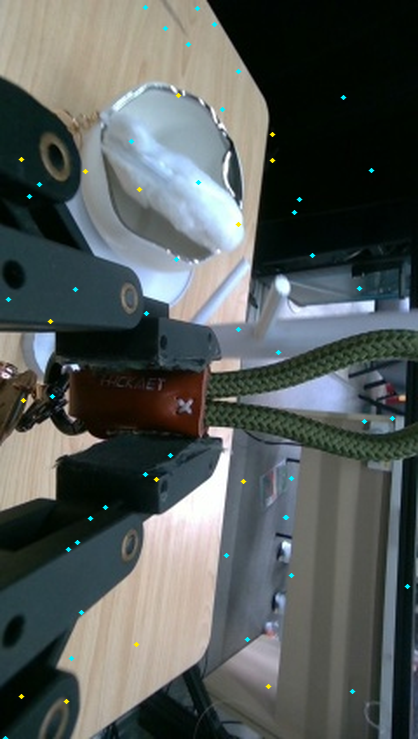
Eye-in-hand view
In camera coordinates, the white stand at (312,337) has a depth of 18 cm.
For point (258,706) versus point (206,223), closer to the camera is point (206,223).
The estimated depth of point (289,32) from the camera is 109 cm.
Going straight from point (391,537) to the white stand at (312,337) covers 141 cm.
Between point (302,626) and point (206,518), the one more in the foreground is point (206,518).
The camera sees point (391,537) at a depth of 131 cm.
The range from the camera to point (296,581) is 147 cm.
